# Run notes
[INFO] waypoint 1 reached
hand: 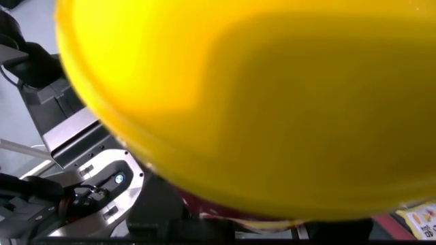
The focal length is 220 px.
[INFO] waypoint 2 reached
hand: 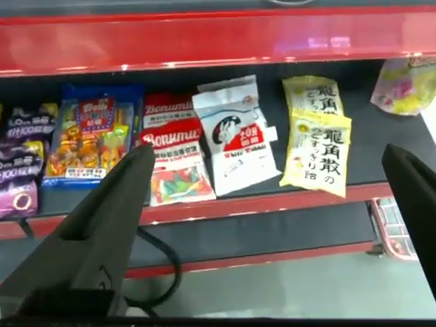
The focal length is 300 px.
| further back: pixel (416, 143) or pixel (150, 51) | pixel (416, 143) |
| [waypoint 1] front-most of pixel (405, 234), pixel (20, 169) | pixel (405, 234) |
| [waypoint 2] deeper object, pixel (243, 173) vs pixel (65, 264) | pixel (243, 173) |
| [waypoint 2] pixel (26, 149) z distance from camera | 63.6 cm |
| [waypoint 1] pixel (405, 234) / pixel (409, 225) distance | 3.0 cm |
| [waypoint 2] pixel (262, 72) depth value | 69.7 cm |
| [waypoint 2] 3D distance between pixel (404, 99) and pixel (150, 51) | 62.4 cm |
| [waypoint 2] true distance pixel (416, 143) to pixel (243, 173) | 40.6 cm |
